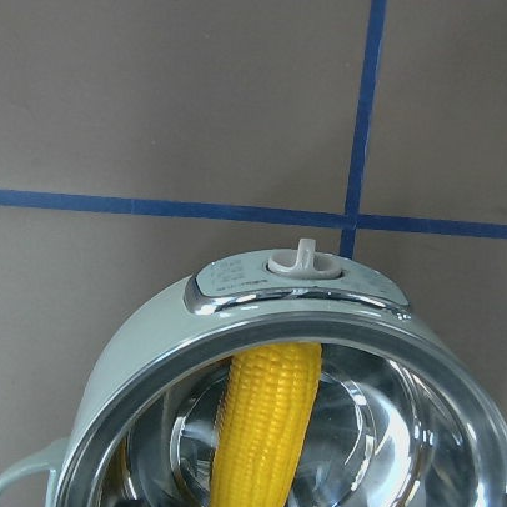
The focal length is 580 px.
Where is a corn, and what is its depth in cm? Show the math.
Position in the image: (266, 405)
Edges: (215, 455), (292, 475)
Apparent span = sqrt((292 - 215)^2 + (475 - 455)^2) = 80 px
Actual span: about 4.6 cm
Distance = focal length * actual span / apparent span = 580 * 4.6 / 80 = 33.4 cm
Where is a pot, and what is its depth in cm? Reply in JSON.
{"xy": [408, 465], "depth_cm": 38.1}
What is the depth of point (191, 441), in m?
0.367
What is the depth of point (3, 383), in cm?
38.7
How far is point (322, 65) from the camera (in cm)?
35.8
